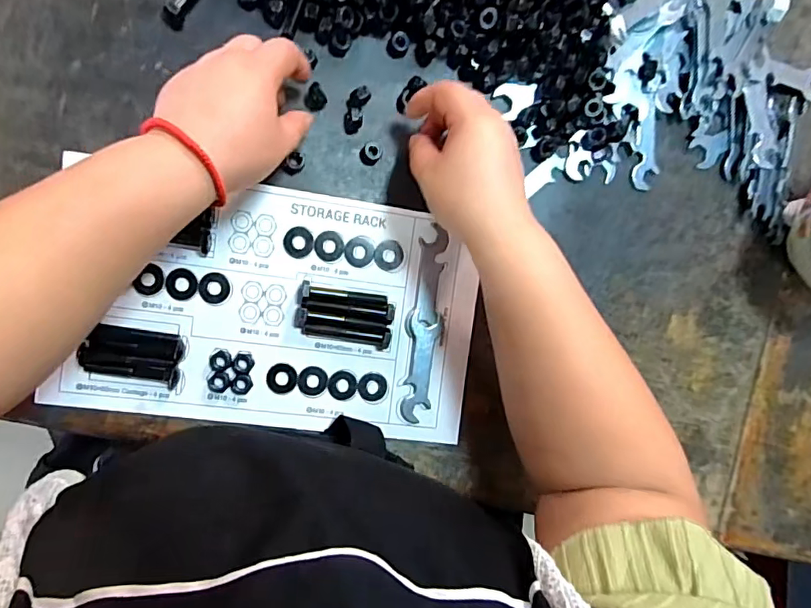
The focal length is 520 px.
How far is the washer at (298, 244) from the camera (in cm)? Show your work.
Edges: (298, 226), (298, 259)
True size ≈ 2.6 cm
Size in the image = 259 - 226 = 33 px
Depth = focal length × true size / size in the image = 520 × 2.6 / 33 = 41.0 cm
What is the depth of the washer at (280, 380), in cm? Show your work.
Edges: (266, 378), (297, 378)
True size ≈ 2.6 cm
Size in the image = 297 - 266 = 31 px
Depth = focal length × true size / size in the image = 520 × 2.6 / 31 = 43.6 cm
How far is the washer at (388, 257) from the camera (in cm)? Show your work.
Edges: (388, 239), (388, 271)
True size ≈ 2.6 cm
Size in the image = 271 - 239 = 32 px
Depth = focal length × true size / size in the image = 520 × 2.6 / 32 = 42.2 cm
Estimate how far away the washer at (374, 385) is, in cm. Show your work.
Edges: (357, 387), (387, 387)
True size ≈ 2.5 cm
Size in the image = 387 - 357 = 30 px
Depth = focal length × true size / size in the image = 520 × 2.5 / 30 = 43.3 cm
